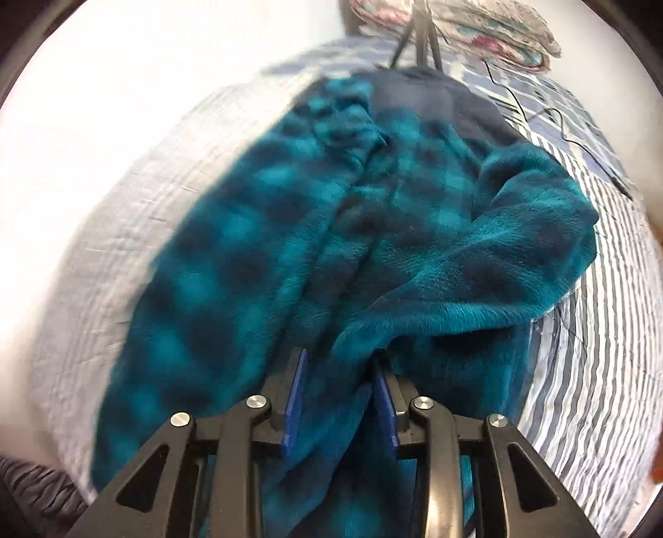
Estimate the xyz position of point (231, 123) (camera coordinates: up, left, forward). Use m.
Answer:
(0.270, 0.162, 0.329)

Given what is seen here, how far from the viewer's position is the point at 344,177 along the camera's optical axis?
0.653 feet

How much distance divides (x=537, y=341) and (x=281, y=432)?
0.19 meters

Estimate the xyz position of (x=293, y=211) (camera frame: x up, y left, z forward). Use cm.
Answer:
(6.0, 2.9, 18.9)

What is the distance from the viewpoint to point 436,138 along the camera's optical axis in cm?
23.3

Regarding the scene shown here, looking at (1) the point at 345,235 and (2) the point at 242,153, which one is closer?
(1) the point at 345,235

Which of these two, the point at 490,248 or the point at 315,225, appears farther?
the point at 315,225

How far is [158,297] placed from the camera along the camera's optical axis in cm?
16.7

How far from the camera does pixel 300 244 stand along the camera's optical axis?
6.97 inches

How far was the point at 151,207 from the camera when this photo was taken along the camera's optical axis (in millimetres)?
263

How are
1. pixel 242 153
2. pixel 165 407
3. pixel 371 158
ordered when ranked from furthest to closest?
pixel 242 153 → pixel 371 158 → pixel 165 407

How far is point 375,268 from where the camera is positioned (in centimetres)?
16.9

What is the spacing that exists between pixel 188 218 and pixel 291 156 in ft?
0.36

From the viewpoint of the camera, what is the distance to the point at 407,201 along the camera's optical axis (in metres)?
0.19

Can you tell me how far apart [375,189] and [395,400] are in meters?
0.17

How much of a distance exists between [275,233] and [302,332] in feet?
0.26

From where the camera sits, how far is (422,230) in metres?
0.18
